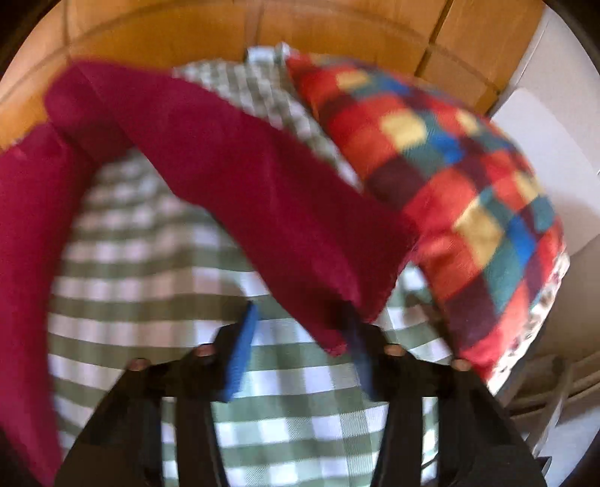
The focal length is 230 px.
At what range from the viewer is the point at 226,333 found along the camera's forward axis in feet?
0.29

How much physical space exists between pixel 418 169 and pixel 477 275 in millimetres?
96

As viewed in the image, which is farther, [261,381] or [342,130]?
[342,130]

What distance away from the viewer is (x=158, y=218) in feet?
0.51

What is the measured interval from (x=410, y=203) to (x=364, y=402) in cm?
14.1

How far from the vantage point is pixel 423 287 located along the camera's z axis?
6.41 inches

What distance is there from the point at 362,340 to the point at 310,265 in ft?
0.21

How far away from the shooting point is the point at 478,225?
0.14 meters

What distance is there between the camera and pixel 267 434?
9.9 centimetres

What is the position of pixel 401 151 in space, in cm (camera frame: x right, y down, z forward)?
(8.6, -8.5, 17.3)

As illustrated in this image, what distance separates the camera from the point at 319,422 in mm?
106

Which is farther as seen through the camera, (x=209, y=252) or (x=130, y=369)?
(x=209, y=252)

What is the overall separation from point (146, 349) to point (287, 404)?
0.09 meters

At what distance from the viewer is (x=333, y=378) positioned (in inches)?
4.76

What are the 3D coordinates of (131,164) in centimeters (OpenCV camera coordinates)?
(-17.6, -8.9, 18.3)

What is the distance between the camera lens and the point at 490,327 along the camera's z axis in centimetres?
11.3

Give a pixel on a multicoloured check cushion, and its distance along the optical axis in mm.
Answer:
(469, 195), 151 mm

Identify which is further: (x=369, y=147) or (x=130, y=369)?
(x=369, y=147)
